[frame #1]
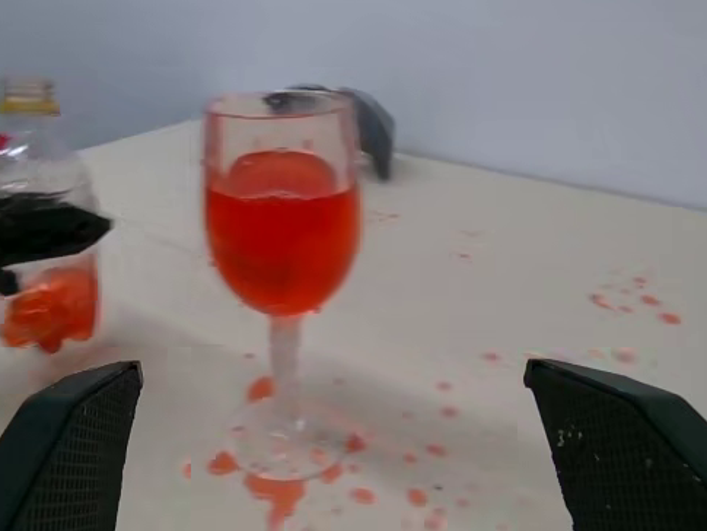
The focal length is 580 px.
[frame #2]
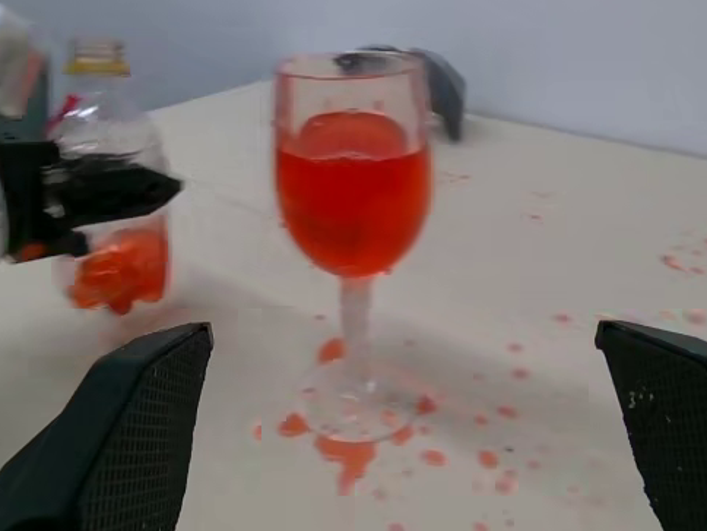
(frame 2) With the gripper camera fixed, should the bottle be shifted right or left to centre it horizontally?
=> right
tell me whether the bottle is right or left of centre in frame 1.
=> left
